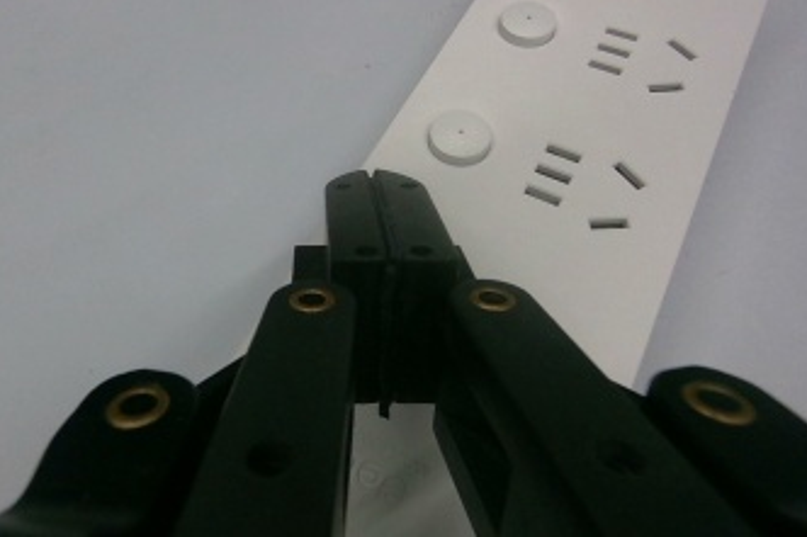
* **the round button @ (526, 20) est. width:** 1.4cm.
* **the round button @ (526, 20) range from camera:** 13.7cm.
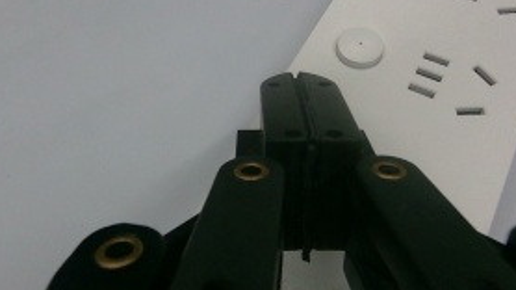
* **the round button @ (359, 45) range from camera:** 12.5cm.
